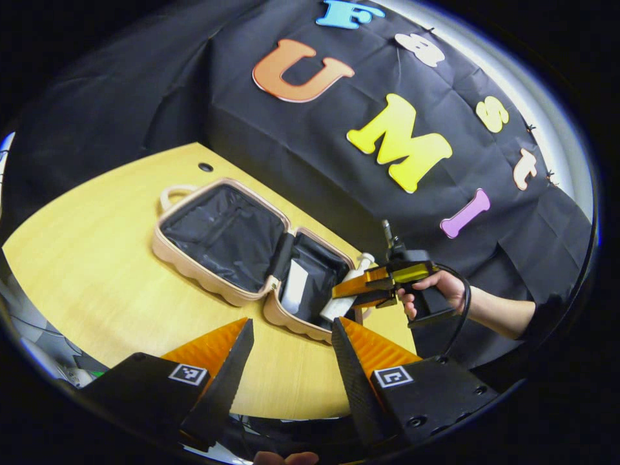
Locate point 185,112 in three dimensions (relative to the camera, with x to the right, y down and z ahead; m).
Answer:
(-0.433, -0.488, 0.501)

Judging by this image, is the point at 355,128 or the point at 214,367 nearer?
the point at 214,367

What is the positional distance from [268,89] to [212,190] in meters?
0.445

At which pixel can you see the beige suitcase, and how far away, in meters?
(210, 284), 0.281 meters

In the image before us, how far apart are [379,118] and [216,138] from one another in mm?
563

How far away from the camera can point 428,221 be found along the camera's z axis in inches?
30.00

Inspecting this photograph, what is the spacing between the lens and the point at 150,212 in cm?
31.2

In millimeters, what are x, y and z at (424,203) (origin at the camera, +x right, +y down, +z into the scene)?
(458, -130, 719)

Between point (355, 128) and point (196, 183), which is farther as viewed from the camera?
point (355, 128)

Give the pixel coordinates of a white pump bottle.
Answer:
(336, 309)

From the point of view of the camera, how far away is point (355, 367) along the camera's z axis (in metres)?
0.079

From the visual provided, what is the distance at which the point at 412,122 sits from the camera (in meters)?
0.550

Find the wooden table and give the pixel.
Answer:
(94, 284)

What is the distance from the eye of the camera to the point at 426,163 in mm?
628

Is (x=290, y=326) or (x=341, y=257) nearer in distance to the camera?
(x=290, y=326)

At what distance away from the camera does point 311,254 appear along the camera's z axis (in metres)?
0.570

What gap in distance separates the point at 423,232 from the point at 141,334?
0.964m

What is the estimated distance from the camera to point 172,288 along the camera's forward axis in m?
0.257

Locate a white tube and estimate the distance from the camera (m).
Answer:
(294,294), 0.410 m

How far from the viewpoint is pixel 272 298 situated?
31.2cm

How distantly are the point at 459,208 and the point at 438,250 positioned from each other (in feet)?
0.826
